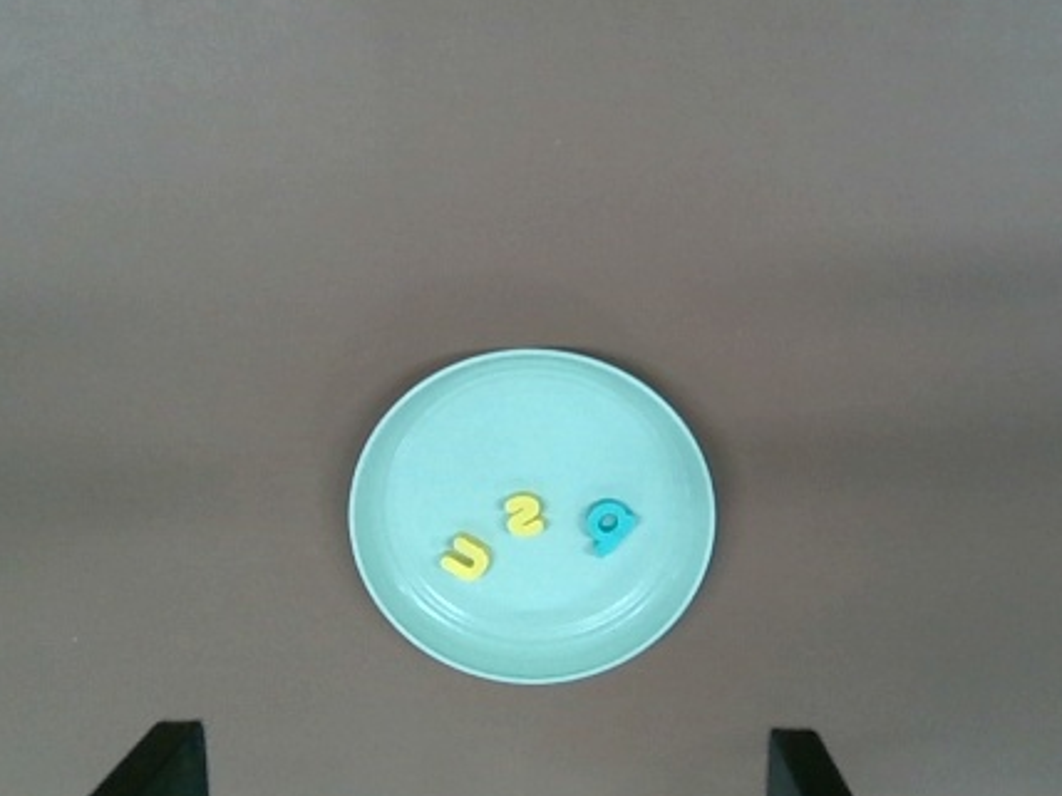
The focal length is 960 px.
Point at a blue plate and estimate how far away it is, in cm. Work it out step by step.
Location: (529, 494)
Edges: (351, 517), (713, 517)
Apparent size = 713 - 351 = 362 px
True size ≈ 19.7 cm
Depth = focal length · true size / apparent size = 960 · 19.7 / 362 = 52.2 cm
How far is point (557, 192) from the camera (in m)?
0.49
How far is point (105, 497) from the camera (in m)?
0.54
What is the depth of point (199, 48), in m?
0.47
